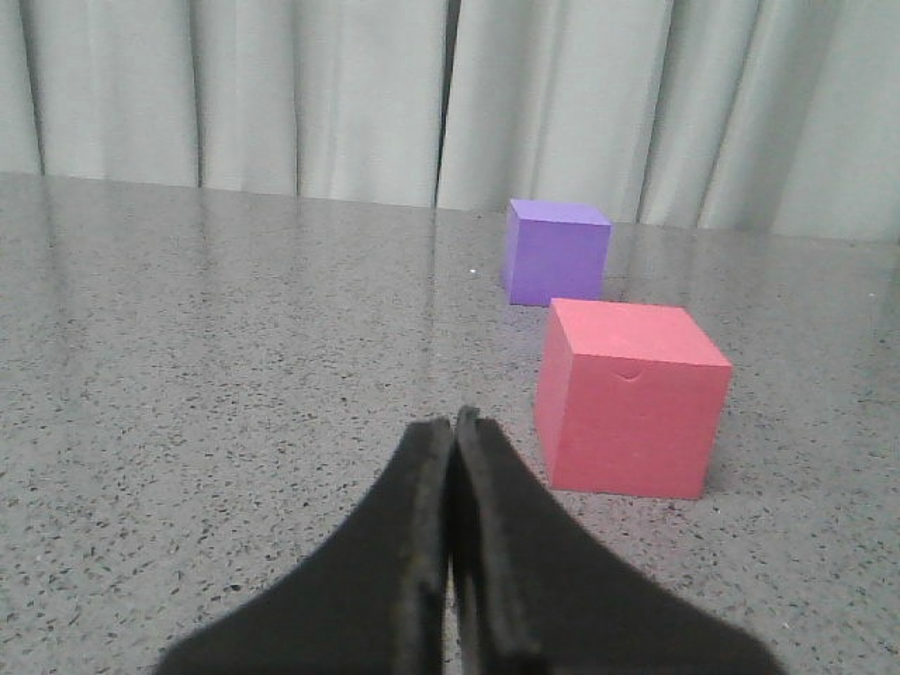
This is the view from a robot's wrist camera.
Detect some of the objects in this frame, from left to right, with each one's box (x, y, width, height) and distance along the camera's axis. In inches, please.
- white curtain: [0, 0, 900, 240]; 27.2 in
- purple cube: [502, 200, 110, 107]; 17.9 in
- red cube: [534, 298, 199, 201]; 10.2 in

